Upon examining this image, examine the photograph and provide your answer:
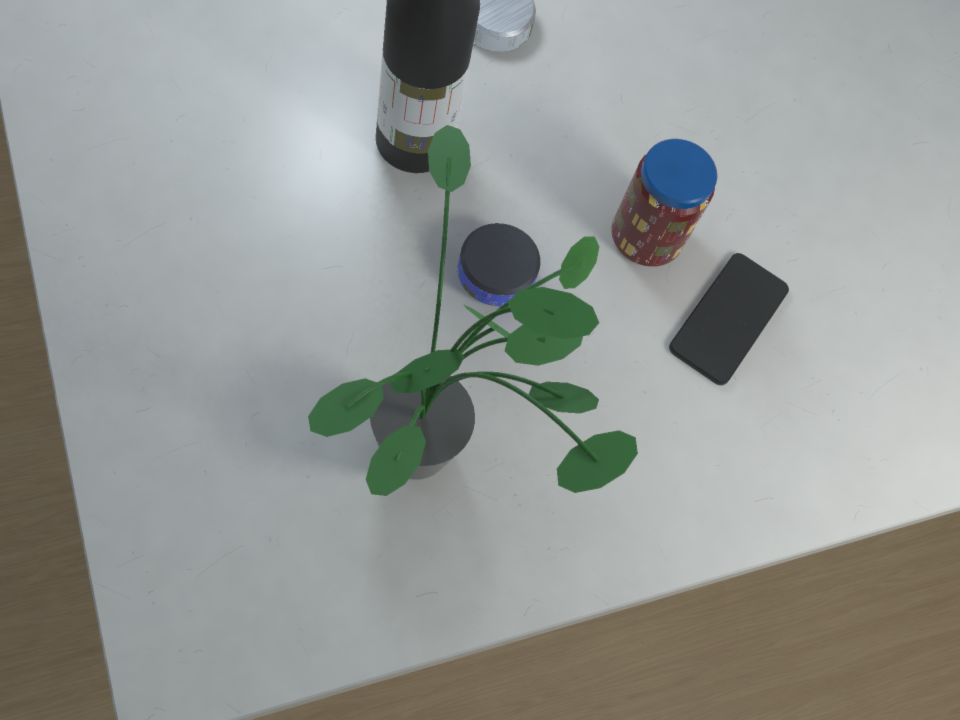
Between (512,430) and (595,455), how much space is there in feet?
1.21

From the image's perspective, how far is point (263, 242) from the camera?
125.8 centimetres

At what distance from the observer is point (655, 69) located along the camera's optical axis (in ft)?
4.63

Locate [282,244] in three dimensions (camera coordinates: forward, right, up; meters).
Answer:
(1.260, -0.208, 0.122)

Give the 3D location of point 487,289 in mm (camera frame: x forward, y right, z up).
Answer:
(1232, 8, 73)

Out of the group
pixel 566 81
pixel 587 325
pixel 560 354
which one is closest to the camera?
pixel 587 325

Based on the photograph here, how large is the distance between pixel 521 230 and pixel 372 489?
1.340 feet

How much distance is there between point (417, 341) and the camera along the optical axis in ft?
4.05

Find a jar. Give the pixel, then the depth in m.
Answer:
(664, 202), 1.189 m

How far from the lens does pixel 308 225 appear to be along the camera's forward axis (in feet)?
4.17

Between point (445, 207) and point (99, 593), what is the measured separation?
0.48 metres

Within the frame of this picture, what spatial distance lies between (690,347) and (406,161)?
36.5 centimetres

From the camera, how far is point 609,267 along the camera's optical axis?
1.30m

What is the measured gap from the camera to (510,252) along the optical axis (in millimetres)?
1250

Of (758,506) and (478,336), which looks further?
(758,506)

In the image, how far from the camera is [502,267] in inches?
48.90

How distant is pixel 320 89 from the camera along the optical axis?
4.403 feet

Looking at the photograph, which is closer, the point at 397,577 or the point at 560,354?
the point at 560,354
